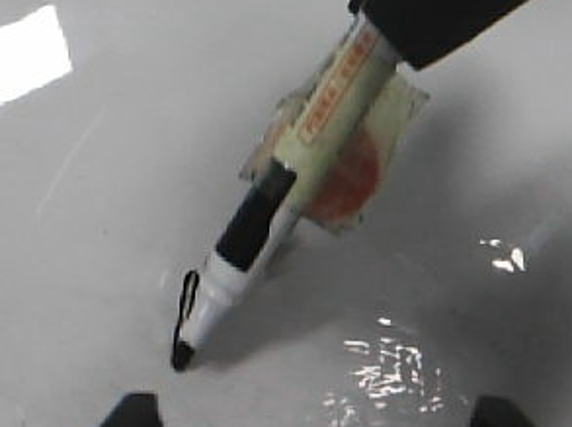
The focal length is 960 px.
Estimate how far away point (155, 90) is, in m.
0.287
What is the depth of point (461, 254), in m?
0.312
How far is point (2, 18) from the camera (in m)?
0.275
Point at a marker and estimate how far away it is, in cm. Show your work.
Pixel: (362, 67)
Edges: (172, 355), (381, 37)
Size in the image = sqrt((381 - 172)**2 + (355 - 37)**2) = 381 px
Actual size ~ 9.8 cm
Distance from the camera = focal length * actual size / size in the image = 960 * 9.8 / 381 = 24.7 cm
